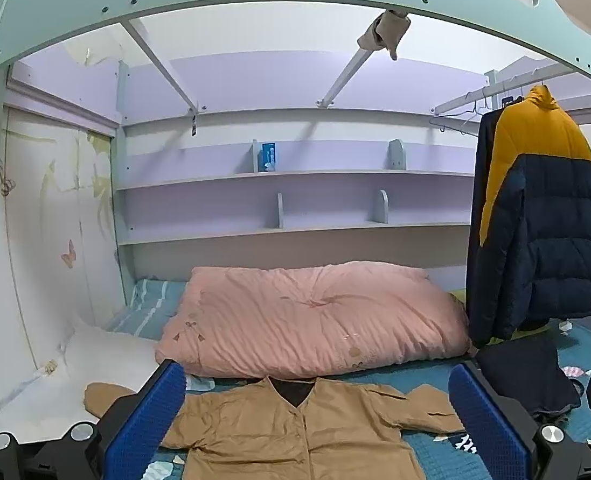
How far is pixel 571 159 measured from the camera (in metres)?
0.760

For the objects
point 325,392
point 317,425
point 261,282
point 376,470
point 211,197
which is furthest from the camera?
point 211,197

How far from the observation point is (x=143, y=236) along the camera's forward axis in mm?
1426

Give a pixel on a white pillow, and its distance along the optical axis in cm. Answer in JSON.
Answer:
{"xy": [102, 354], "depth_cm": 81.9}

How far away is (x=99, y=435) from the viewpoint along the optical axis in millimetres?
65

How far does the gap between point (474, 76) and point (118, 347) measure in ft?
6.801

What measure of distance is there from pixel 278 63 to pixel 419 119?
0.752 m

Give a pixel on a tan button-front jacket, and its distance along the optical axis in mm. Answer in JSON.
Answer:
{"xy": [301, 462], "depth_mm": 564}

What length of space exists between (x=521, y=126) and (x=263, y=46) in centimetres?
116.8

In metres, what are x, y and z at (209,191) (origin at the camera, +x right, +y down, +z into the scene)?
(-0.379, -0.216, 1.417)

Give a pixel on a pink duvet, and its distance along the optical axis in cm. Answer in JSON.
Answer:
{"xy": [312, 317], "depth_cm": 96.0}

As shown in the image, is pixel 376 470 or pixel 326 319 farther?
pixel 326 319

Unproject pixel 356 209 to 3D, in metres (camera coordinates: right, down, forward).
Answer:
(0.278, -0.143, 1.482)

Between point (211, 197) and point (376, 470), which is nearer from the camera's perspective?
point (376, 470)

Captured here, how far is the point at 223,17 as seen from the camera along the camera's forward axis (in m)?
1.316

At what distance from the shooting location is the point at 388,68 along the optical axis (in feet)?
4.743

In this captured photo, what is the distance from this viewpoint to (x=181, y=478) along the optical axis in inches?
19.75

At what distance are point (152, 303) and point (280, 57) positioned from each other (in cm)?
124.3

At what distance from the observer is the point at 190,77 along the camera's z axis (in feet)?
4.422

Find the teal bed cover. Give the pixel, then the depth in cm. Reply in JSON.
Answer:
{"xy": [458, 478], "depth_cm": 46.7}

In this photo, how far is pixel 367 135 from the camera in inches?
59.63
